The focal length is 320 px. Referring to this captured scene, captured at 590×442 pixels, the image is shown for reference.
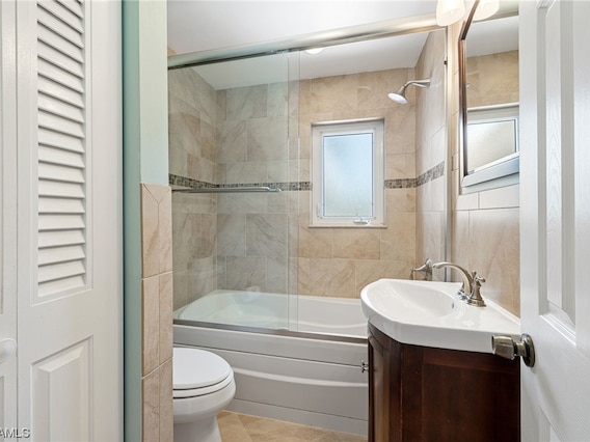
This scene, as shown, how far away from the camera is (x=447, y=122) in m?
1.63

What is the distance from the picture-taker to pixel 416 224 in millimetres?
2497

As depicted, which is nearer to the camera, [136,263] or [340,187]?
[136,263]

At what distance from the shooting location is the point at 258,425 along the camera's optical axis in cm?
175

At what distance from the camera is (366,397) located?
167 cm

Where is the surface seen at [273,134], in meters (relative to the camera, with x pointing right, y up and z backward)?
(-0.16, 0.64, -2.32)

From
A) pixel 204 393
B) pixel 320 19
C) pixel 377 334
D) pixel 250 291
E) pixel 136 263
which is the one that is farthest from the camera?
pixel 250 291

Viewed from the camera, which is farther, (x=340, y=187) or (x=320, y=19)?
(x=340, y=187)

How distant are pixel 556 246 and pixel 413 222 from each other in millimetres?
2055

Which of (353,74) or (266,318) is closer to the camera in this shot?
(266,318)

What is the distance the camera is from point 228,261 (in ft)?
8.08

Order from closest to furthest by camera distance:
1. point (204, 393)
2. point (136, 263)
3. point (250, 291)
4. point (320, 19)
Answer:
point (136, 263), point (204, 393), point (320, 19), point (250, 291)

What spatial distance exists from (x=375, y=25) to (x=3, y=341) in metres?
1.90

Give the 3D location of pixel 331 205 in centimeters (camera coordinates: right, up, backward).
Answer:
(32, 13, -274)

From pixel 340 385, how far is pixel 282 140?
1.63 meters

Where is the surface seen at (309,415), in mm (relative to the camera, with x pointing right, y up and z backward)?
(77, -1077, -1744)

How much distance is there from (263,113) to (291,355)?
5.44 ft

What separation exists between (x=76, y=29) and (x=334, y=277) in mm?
2323

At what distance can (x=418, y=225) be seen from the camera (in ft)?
7.99

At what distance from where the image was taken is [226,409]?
1884 millimetres

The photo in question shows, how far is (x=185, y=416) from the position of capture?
1282 mm

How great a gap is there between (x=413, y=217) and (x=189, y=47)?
211cm

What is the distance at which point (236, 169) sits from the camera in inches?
95.7
